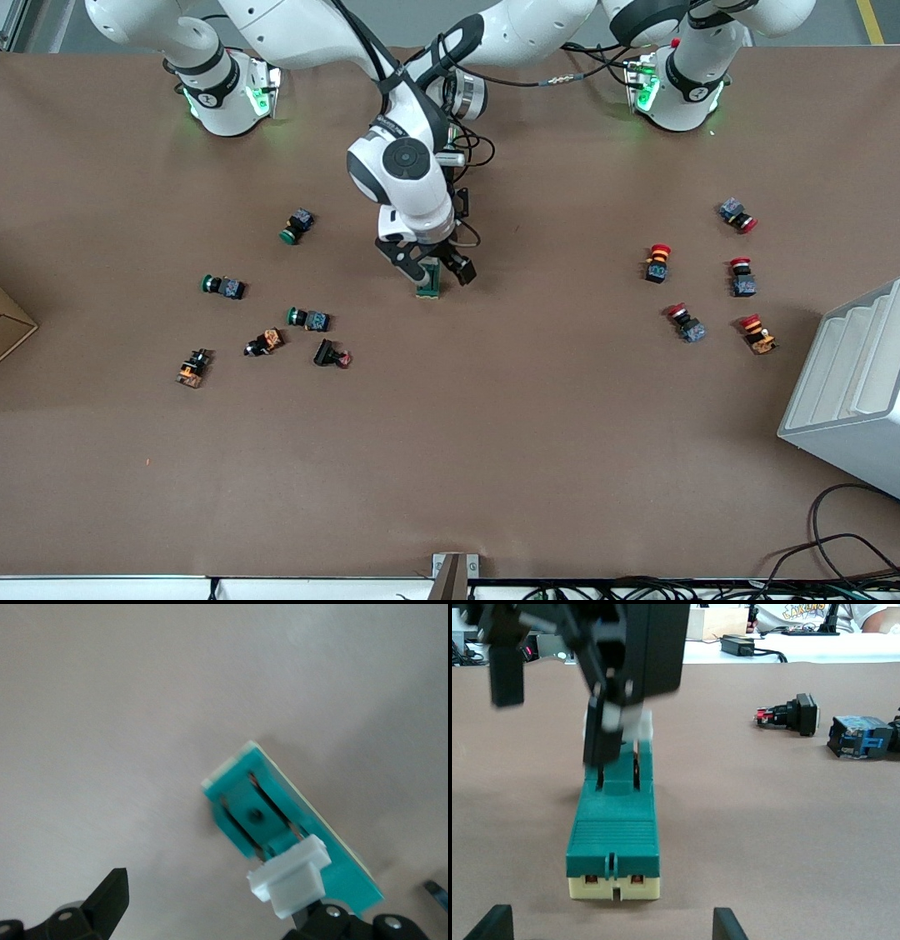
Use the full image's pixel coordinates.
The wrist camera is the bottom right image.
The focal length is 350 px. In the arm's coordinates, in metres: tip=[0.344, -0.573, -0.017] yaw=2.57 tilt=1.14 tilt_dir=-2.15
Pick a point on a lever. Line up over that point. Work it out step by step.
Lever: at (632, 727)
Spot straight below the gripper: (612, 927)
Error right in the image ≈ 0.011 m
Error up in the image ≈ 0.076 m
Image right, in the arm's axes = (cos(yaw), sin(yaw)) = (cos(2.57), sin(2.57)) = (-0.841, 0.541)
Image up, in the arm's axes = (-sin(yaw), cos(yaw)) = (-0.541, -0.841)
Move = error right × image right + error up × image up = 0.011 × (-0.841, 0.541) + 0.076 × (-0.541, -0.841) = (-0.050, -0.058) m
New position = tip + move = (0.344, -0.573) + (-0.050, -0.058) = (0.294, -0.631) m
Length of the move = √((-0.050)² + (-0.058)²) = 0.077 m
Lined up already (within 0.02 m)? 0.077 ≥ 0.02, so no
